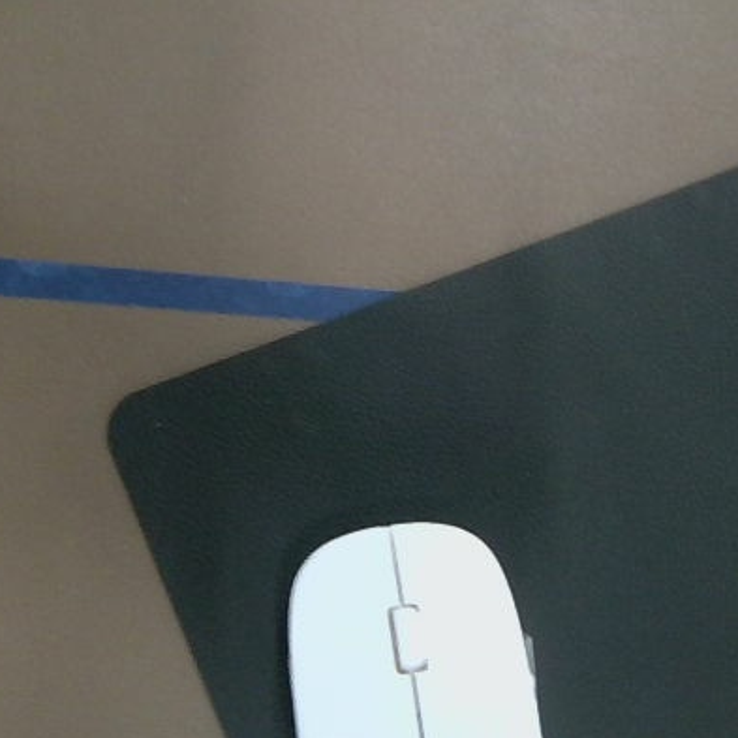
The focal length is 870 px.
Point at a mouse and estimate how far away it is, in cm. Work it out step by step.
Position in the image: (410, 663)
Edges: (293, 702), (531, 673)
Size in the image = sqrt((531 - 293)^2 + (702 - 673)^2) = 240 px
True size: about 6.0 cm
Distance = focal length * true size / size in the image = 870 * 6.0 / 240 = 21.8 cm
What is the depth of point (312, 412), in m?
0.234
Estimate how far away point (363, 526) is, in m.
0.232
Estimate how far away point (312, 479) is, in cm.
23.2
